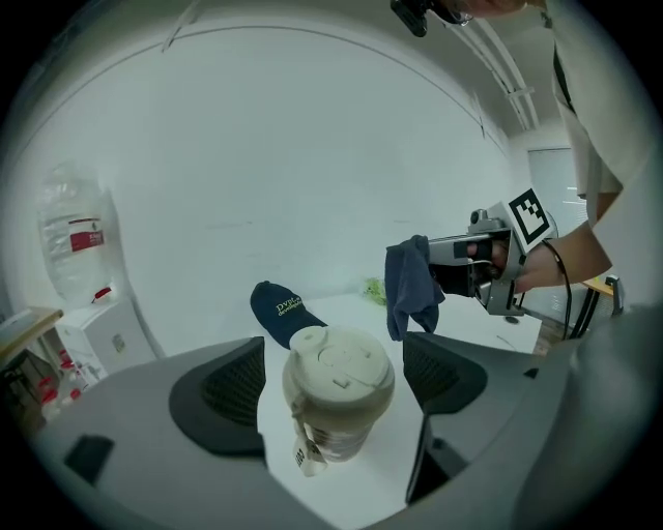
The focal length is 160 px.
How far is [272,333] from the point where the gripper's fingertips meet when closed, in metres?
0.332

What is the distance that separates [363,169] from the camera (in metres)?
0.596

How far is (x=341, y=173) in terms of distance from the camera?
571 millimetres

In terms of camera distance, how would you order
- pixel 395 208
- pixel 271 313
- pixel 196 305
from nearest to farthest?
pixel 271 313, pixel 196 305, pixel 395 208

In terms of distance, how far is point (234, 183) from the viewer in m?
0.454

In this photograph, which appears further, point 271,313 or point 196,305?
point 196,305

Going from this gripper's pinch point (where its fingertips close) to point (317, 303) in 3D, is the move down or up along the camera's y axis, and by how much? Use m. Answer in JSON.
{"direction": "down", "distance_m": 0.108}

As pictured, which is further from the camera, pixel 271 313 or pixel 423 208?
pixel 423 208

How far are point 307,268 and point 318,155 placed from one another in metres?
0.440

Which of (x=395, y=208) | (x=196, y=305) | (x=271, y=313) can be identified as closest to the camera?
(x=271, y=313)

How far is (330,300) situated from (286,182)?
0.475m

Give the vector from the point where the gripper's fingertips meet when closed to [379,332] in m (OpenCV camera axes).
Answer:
(0.130, 0.159, 0.322)

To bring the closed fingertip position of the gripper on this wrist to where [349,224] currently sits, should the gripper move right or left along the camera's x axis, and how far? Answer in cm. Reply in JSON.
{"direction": "right", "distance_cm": 5.8}

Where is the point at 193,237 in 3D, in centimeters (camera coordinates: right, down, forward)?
(-49.2, -8.5, 43.8)

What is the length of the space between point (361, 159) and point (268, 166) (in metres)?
0.371

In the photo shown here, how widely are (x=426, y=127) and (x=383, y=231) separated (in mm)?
719

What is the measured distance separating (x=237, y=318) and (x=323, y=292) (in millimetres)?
365

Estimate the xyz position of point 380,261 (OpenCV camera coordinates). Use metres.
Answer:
(0.220, -0.002, 0.707)

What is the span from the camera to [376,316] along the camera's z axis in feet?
1.661

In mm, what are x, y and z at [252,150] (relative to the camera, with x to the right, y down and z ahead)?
(-286, -394, 447)

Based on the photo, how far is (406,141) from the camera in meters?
0.637

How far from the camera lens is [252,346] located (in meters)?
0.065

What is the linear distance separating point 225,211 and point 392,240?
0.698 meters

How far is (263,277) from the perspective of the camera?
0.553 metres

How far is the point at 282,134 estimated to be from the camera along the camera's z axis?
0.466 meters

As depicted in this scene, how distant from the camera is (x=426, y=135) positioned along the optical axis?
0.670 m

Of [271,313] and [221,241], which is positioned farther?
[221,241]
